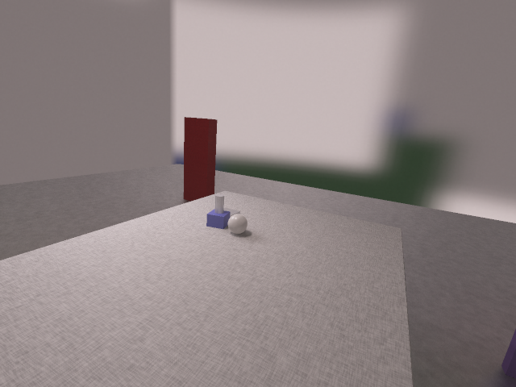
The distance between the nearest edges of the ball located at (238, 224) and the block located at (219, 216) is 2.2 cm.
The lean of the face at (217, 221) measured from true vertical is 0°.
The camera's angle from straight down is 76°.
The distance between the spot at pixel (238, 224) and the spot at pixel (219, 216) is 9.1 cm.
